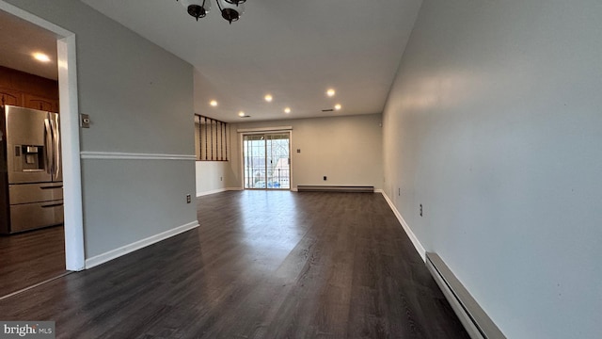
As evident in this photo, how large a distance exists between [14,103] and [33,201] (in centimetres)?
135

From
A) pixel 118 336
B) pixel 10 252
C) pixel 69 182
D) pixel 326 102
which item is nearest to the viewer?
pixel 118 336

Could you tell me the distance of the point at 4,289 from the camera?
5.61 feet

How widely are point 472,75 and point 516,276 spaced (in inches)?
35.7

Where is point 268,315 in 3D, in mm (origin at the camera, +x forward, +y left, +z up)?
(1376, 178, -800)

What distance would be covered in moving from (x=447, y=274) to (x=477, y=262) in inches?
14.0

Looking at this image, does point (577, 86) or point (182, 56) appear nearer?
point (577, 86)

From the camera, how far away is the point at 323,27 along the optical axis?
2.43 m

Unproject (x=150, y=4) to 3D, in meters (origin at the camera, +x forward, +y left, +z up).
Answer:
(2.07, 1.24, 1.36)

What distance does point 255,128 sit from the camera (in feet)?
25.5

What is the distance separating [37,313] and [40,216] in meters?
2.70

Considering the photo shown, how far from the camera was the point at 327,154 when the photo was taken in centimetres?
732

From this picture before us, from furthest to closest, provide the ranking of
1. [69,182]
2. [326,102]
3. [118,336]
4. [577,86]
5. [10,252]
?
[326,102] → [10,252] → [69,182] → [118,336] → [577,86]

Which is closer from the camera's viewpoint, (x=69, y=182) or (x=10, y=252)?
(x=69, y=182)

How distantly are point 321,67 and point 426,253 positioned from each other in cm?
263

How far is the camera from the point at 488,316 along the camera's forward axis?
1104 mm

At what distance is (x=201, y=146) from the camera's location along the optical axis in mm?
7676

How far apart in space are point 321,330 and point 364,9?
2388 mm

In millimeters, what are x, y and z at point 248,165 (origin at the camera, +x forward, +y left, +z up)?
(8102, 1682, 136)

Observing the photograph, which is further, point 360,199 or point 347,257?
point 360,199

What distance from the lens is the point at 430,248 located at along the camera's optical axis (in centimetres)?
200

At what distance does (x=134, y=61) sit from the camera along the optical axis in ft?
8.30

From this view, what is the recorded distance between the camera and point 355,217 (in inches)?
148
